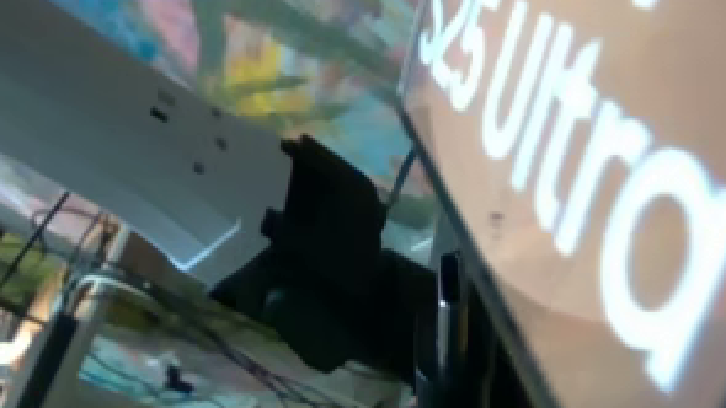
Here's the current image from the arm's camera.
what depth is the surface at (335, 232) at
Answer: 38.1 cm
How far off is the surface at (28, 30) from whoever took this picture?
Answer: 31.3 cm
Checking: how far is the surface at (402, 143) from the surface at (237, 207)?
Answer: 91.4 cm
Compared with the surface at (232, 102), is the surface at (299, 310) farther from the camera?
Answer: no
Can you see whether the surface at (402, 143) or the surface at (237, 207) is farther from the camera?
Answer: the surface at (402, 143)
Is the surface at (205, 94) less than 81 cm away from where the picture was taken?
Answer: no
